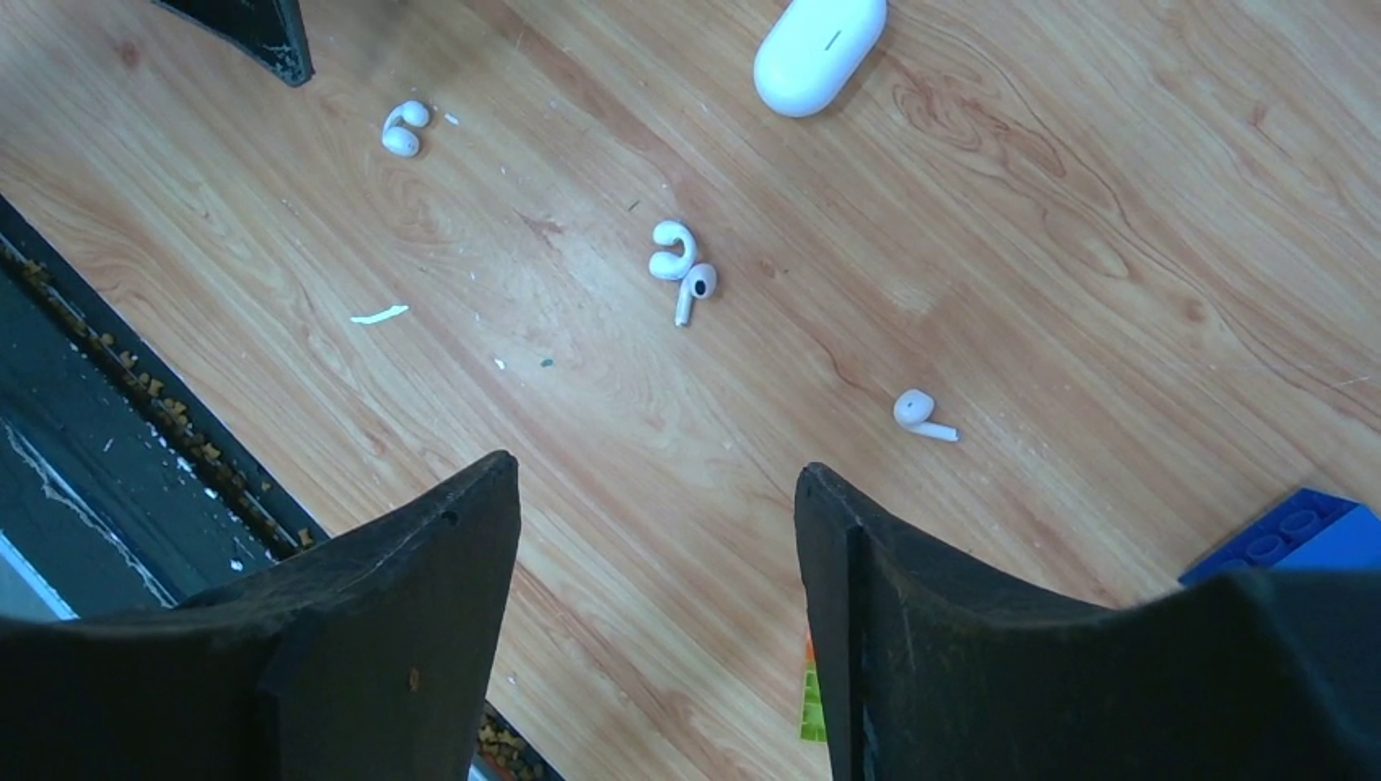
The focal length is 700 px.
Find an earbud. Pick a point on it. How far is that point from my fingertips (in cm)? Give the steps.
Where the fingertips would meet: pixel (655, 471), depth: about 14.9 cm
Earbud: pixel (697, 285), depth: about 32.5 cm
Ahead = object depth - fingertip depth = 32.5 - 14.9 = 17.6 cm
Right of the fingertips: about 1.3 cm
Down from the fingertips: about -6.5 cm
Total distance = sqrt(ahead^2 + right^2 + down^2) = sqrt(17.6^2 + 1.3^2 + (-6.5)^2) = 18.8 cm
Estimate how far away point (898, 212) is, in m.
0.32
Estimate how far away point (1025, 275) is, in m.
0.31
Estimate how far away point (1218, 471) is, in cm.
29.8
